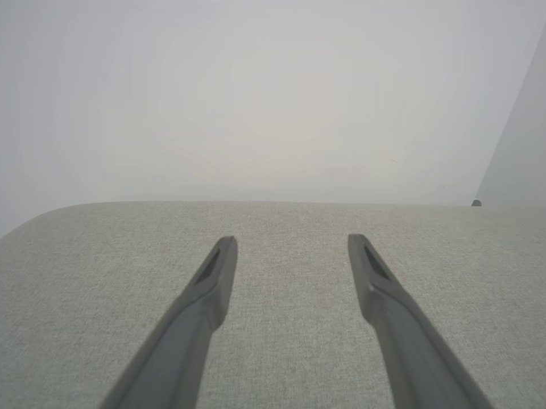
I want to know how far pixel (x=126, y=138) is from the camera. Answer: 0.592 metres
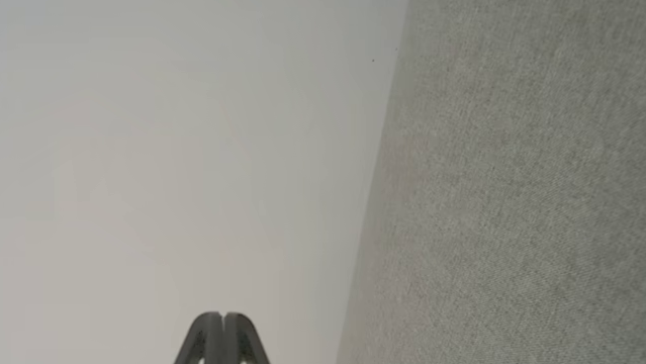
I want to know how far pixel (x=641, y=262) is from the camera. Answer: 0.160 metres
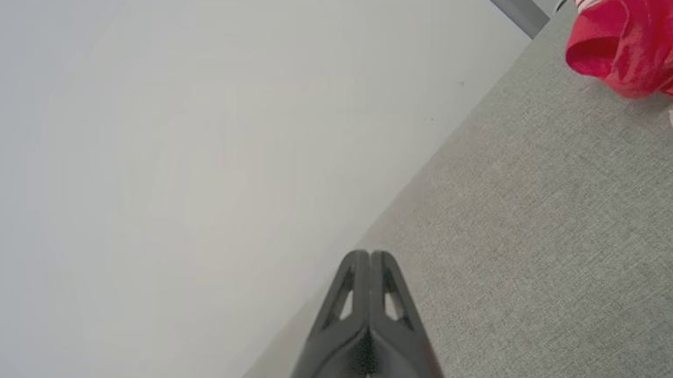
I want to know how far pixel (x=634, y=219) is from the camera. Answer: 0.190 metres
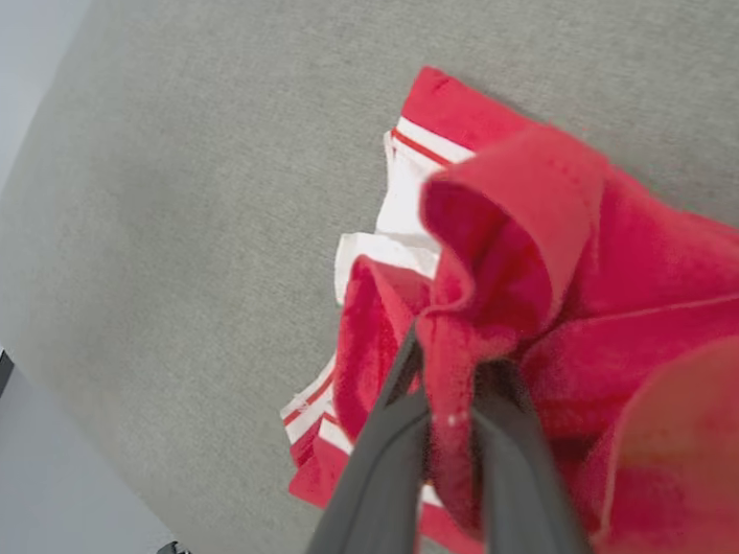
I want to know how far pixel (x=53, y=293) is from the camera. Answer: 0.427 metres
